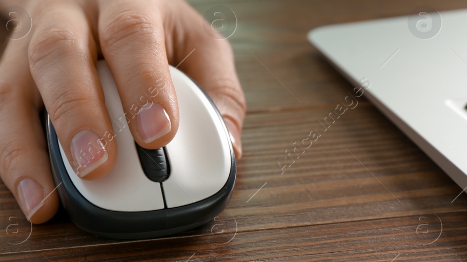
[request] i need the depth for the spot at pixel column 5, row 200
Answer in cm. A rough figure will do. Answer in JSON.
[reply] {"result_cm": 30}
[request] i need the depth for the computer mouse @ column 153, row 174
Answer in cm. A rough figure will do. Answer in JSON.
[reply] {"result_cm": 28}
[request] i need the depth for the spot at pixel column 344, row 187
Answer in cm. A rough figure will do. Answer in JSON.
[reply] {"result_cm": 31}
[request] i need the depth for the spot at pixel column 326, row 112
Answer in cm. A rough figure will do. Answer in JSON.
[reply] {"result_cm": 36}
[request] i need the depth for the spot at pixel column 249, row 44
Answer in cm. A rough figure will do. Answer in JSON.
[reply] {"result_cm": 42}
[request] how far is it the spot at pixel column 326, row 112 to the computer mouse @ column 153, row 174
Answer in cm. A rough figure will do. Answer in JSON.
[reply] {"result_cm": 10}
